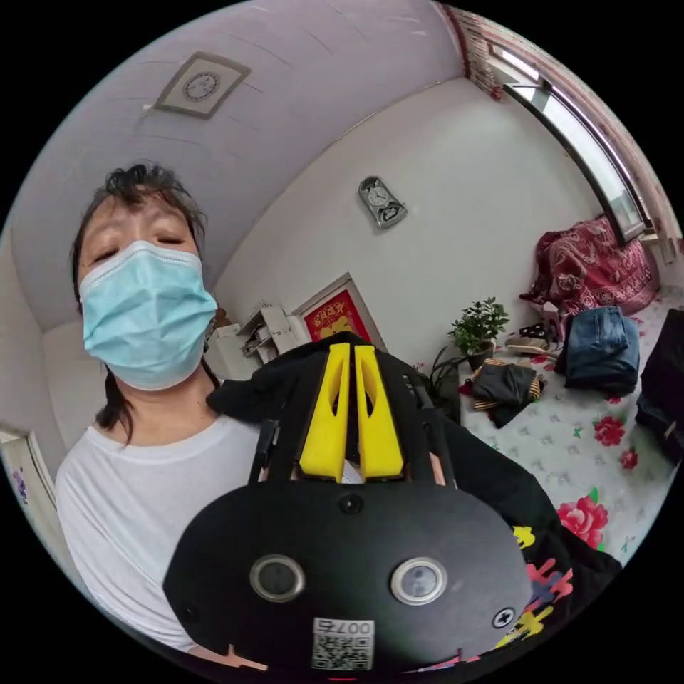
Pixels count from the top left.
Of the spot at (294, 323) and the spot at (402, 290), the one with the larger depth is the spot at (294, 323).
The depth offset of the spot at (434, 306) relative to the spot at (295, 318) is -2.9 feet.
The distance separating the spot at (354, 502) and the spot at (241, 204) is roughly 10.1 feet.
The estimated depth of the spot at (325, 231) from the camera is 6.6 feet.
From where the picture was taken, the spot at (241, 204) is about 6.8 feet away.
